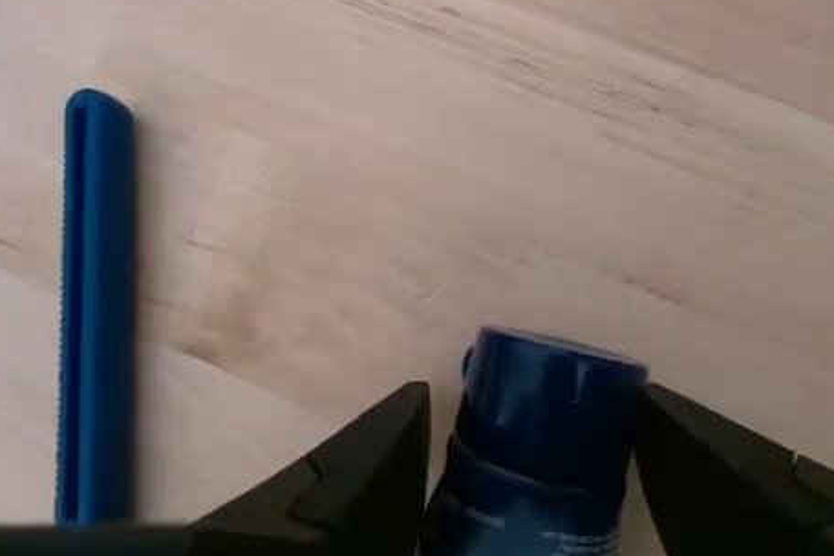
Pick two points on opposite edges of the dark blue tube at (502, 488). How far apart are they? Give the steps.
True span: about 3.0 cm
Edge pixels: (439, 478), (620, 508)
Apparent span = sqrt((620 - 439)^2 + (508 - 478)^2) = 183 px
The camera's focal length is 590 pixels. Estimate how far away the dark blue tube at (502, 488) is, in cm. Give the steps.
Depth = focal length * true span / apparent span = 590 * 3.0 / 183 = 9.7 cm
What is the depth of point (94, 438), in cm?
11.0
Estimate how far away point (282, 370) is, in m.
0.117
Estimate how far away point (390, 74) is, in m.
0.124
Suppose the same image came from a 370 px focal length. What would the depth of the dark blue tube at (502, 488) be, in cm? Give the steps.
Depth = focal length * true span / apparent span = 370 * 3.0 / 183 = 6.1 cm
